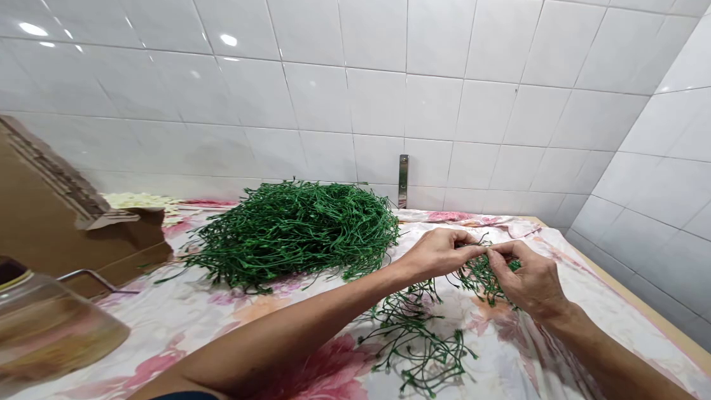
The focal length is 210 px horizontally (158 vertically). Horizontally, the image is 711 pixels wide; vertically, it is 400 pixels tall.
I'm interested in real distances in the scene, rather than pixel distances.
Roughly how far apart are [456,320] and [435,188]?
1.612 feet

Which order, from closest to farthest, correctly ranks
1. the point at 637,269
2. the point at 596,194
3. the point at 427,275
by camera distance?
the point at 427,275 < the point at 637,269 < the point at 596,194

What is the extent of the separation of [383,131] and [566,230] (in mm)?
862

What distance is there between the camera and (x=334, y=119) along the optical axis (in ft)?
2.08

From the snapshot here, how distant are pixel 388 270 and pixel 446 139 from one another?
0.52m

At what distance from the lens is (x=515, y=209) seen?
61.3cm

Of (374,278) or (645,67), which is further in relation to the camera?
(645,67)

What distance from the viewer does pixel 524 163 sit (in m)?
0.52

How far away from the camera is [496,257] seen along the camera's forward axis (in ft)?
0.79

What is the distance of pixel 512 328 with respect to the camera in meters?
0.24

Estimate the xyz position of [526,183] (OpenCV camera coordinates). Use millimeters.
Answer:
(559, -81, 550)

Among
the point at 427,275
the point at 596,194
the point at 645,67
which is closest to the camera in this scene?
the point at 427,275

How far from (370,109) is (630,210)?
2.793ft

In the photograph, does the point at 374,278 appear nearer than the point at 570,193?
Yes

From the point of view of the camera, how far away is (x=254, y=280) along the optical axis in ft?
1.54

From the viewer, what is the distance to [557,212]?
570 mm

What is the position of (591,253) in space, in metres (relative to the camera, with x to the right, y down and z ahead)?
(0.814, 0.256, 0.483)

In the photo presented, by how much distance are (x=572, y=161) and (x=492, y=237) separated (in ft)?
1.43

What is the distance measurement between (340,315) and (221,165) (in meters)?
0.75

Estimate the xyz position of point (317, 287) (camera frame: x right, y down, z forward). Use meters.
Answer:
(-0.064, 0.218, 0.435)

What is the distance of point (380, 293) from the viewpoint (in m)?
0.24

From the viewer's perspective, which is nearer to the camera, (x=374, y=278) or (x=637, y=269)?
(x=374, y=278)

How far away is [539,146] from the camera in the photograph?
48.3 cm
